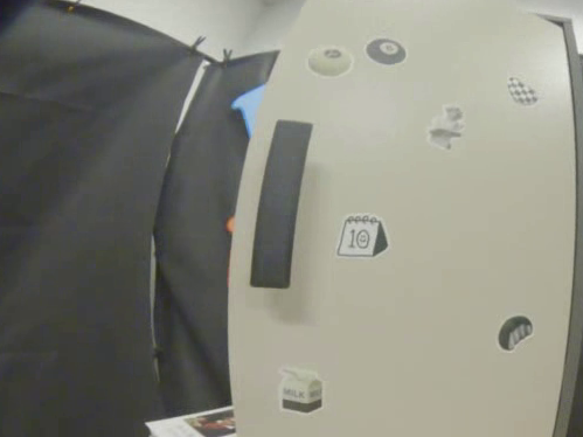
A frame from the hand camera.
<question>How far from the camera would you say pixel [227, 125] is, in mm?</question>
<answer>1184</answer>
<question>Report the depth value at pixel [194, 305]. Give it in mm.</question>
<answer>1043</answer>
<question>What's the range from the camera to pixel [184, 139], in mm?</question>
<answer>1183</answer>
<question>Pixel [141, 270] is how far from the camera, in mm?</question>
<answer>1058</answer>
<question>Can you estimate how far pixel [184, 139] is from pixel [210, 320], in mm?</question>
<answer>646</answer>
<question>Camera-to-pixel [210, 320] range, in mm?</question>
<answer>1036</answer>
<question>Depth to pixel [153, 321], please. Give it in mm.</question>
<answer>1083</answer>
